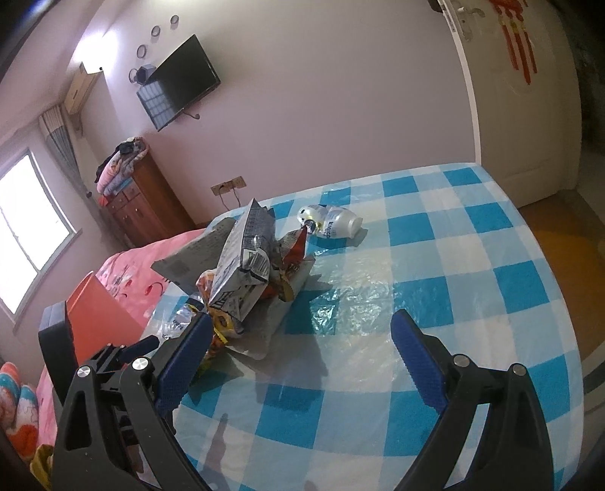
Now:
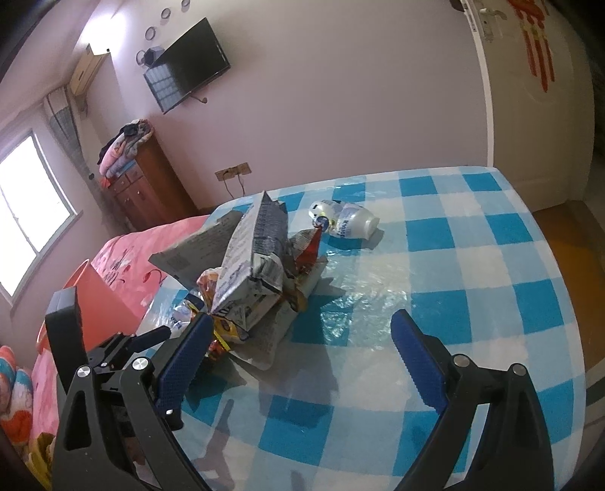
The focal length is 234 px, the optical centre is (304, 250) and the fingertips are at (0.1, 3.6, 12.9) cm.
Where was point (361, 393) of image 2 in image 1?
[349, 377]
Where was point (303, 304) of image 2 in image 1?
[290, 294]
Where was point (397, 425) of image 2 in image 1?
[385, 405]
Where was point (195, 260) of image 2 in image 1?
[195, 266]
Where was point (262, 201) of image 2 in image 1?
[252, 207]
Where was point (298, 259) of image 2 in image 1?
[286, 257]
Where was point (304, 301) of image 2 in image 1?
[292, 292]
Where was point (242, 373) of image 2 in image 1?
[239, 366]
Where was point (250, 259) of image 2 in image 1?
[240, 254]
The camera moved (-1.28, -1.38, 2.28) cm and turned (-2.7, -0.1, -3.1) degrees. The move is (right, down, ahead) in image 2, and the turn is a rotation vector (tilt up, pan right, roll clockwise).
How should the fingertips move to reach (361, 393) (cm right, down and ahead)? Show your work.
Same point in image 1: (349, 377)
Lens distortion: too large to triangulate
Estimated depth ~ 16.0 cm
Right of the camera ~ 4.6 cm
Down from the camera ~ 11.6 cm
Offset = (right, down, depth) - fingertips = (4.6, 11.6, 16.0) - (0.1, 3.6, 12.9) = (4.5, 8.0, 3.1) cm
Would the fingertips close on that exact spot? no
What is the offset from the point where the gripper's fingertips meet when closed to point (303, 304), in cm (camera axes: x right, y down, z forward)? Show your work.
Same point in image 1: (290, 294)
Lens distortion: small
With the camera's turn undone = (290, 294) rotated by (2.7, 0.1, 3.1) degrees = (288, 282)
Parallax in y = 282 - 304 = -22 px
Pixels from centre = 282 - 250 = 32 px
Depth = (focal length * move down - pixels from centre * move ahead) / parallax = (234 * (-1.38) - 32 * 2.28) / (-22) = (-322.92 - 72.96) / (-22) = -395.88 / (-22) = 18.0 cm
Right of the camera = (x - centre x) * depth / focal length = (303 - 304) * 18.0 / 234 = -0.1 cm
Down from the camera = (y - centre y) * depth / focal length = (304 - 250) * 18.0 / 234 = 4.2 cm
Offset = (right, down, depth) - fingertips = (-0.1, 4.2, 18.0) - (0.1, 3.6, 12.9) = (-0.2, 0.6, 5.1) cm
Would the fingertips close on that exact spot? no
